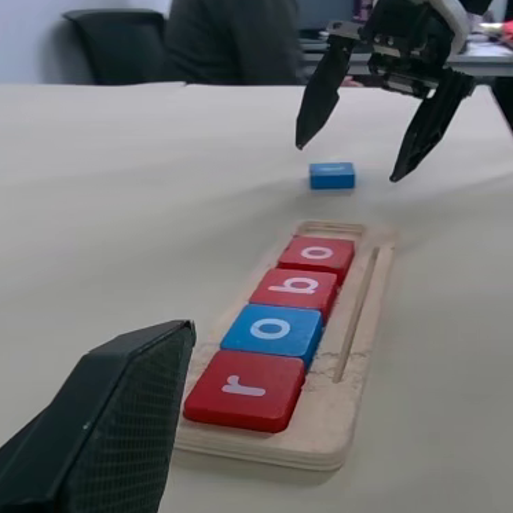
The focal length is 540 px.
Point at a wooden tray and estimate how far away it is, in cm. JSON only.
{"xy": [317, 440], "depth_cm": 15.1}
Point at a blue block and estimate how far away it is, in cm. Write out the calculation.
Pixel: (271, 330)
Edges: (235, 321), (318, 341)
Span in pixels = sqrt((318 - 235)^2 + (341 - 321)^2) = 85 px
Actual span: about 3.1 cm
Distance = focal length * actual span / span in pixels = 540 * 3.1 / 85 = 19.7 cm
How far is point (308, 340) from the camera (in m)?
0.184
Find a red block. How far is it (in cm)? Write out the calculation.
Pixel: (246, 389)
Edges: (197, 383), (298, 397)
Span in pixels = sqrt((298 - 197)^2 + (397 - 383)^2) = 102 px
Actual span: about 3.1 cm
Distance = focal length * actual span / span in pixels = 540 * 3.1 / 102 = 16.4 cm
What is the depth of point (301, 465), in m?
0.150
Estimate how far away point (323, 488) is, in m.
0.146
